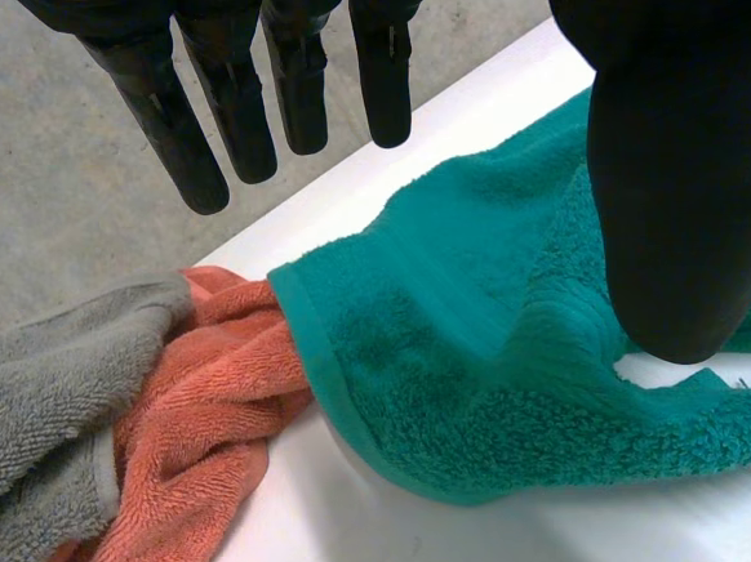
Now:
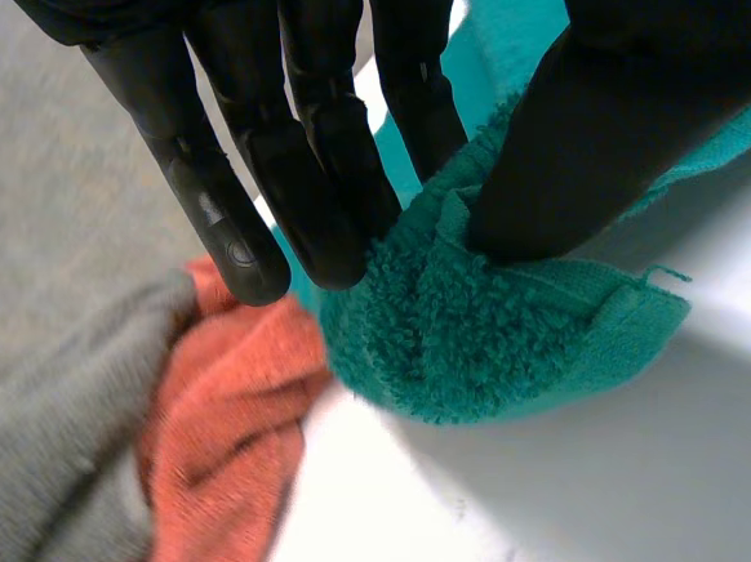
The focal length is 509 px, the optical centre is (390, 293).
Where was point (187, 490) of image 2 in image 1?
[158, 478]
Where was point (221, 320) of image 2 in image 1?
[215, 330]
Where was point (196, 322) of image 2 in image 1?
[191, 328]
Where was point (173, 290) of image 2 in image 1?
[174, 293]
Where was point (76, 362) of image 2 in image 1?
[63, 336]
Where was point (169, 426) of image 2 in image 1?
[153, 414]
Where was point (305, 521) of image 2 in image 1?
[258, 533]
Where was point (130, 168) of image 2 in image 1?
[141, 165]
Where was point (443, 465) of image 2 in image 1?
[405, 504]
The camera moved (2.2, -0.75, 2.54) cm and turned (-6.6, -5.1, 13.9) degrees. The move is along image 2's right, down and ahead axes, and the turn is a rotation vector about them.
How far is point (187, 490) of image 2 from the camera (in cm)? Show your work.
Match in image 1: (158, 478)
Lens distortion: small
Corrected for the turn = (158, 478) rotated by (6.6, 5.1, -13.9) degrees = (258, 451)
Disparity in x = 258 − 187 = 71 px
Pixels from centre = 258 − 390 = -132 px
Depth = (focal length × move right − pixels from centre × move ahead) / disparity = (509 × 2.2 − (-132) × 2.54) / 71 = (1119.8 − (-335.28)) / 71 = 1455.08 / 71 = 20.5 cm
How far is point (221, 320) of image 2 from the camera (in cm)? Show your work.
Match in image 1: (215, 330)
Lens distortion: small
Corrected for the turn = (215, 330) rotated by (6.6, 5.1, -13.9) degrees = (271, 306)
Disparity in x = 271 − 221 = 50 px
Pixels from centre = 271 − 390 = -119 px
Depth = (focal length × move right − pixels from centre × move ahead) / disparity = (509 × 2.2 − (-119) × 2.54) / 50 = (1119.8 − (-302.26)) / 50 = 1422.06 / 50 = 28.4 cm
